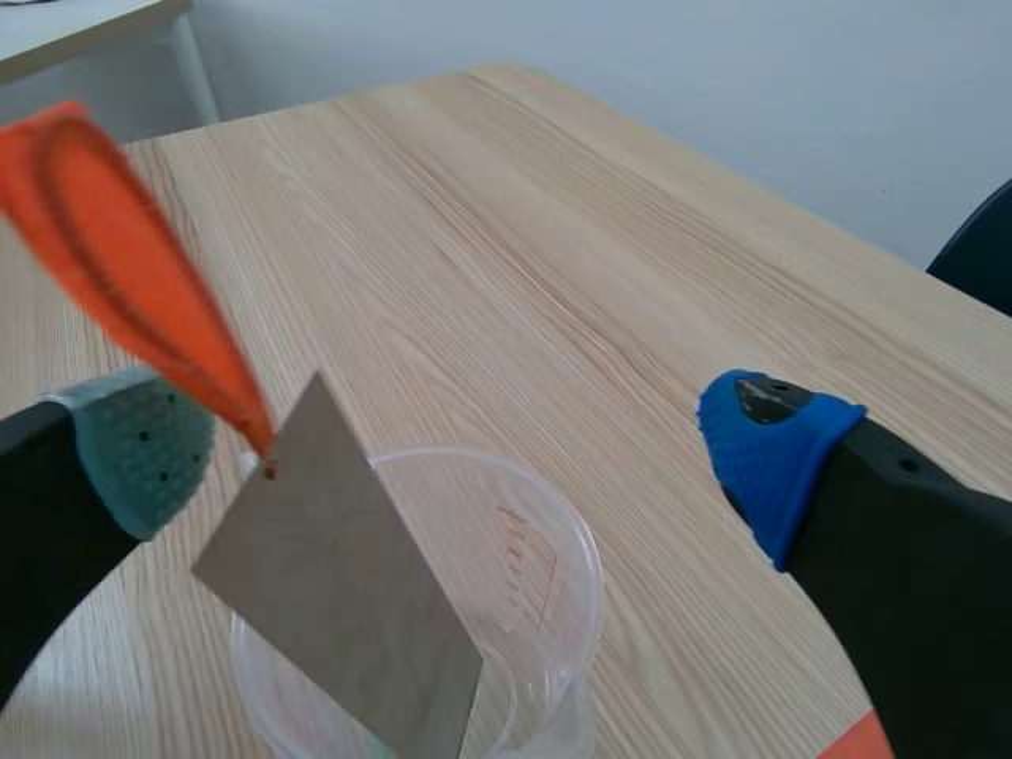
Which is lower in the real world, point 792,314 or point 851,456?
Point 792,314.

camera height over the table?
Around 24.0 cm.

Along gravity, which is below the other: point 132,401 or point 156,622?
Point 156,622.

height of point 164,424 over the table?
Around 16.9 cm.

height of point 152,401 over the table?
Around 17.3 cm.

